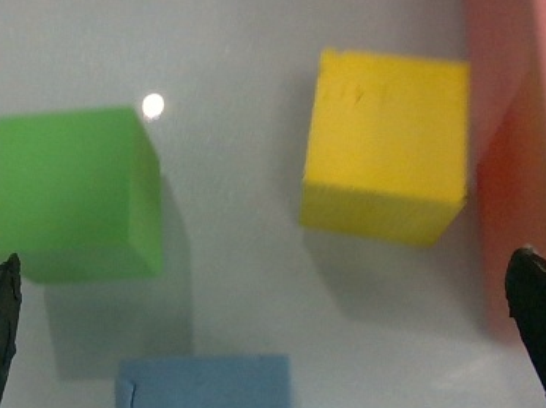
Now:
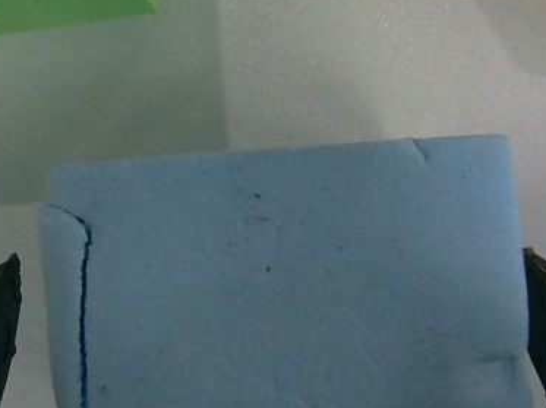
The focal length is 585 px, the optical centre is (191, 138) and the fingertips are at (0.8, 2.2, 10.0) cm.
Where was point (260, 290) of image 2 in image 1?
out of view
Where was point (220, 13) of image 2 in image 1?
[192, 277]
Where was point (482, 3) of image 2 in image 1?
[325, 281]
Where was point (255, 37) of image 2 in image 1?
[210, 291]
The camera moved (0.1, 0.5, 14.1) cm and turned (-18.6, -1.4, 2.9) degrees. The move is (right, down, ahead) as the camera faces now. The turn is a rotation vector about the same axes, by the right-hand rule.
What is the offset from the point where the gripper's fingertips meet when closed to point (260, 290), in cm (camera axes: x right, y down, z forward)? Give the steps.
Same point in image 1: out of view, so can't triangulate
Depth by eye ~ 7.6 cm
Right of the camera = (x - centre x) * depth / focal length = (260 - 191) * 7.6 / 585 = 0.9 cm
Down from the camera = (y - centre y) * depth / focal length = (290 - 138) * 7.6 / 585 = 2.0 cm
From the fingertips = (right, down, depth) - fingertips = (0.9, 2.0, 7.6) - (0.8, 2.2, 10.0) = (0.1, -0.2, -2.4) cm
Between the fingers? maybe
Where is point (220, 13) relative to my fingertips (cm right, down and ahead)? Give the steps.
Same point in image 1: (192, 277)
Lens distortion: small
Corrected for the turn = (192, 277) rotated by (18.6, 1.4, -2.9) degrees = (208, 84)
Disparity in y = 84 - 13 = 71 px
Pixels from centre = 84 - 138 = -54 px
Depth = (focal length * move down - pixels from centre * move ahead) / disparity = (585 * 0.5 - (-54) * 14.1) / 71 = (292.5 - (-761.4)) / 71 = 1053.9 / 71 = 14.8 cm
Right of the camera = (x - centre x) * depth / focal length = (220 - 191) * 14.8 / 585 = 0.7 cm
Down from the camera = (y - centre y) * depth / focal length = (13 - 138) * 14.8 / 585 = -3.2 cm
From the fingertips = (right, down, depth) - fingertips = (0.7, -3.2, 14.8) - (0.8, 2.2, 10.0) = (-0.1, -5.4, 4.8) cm
Between the fingers? no
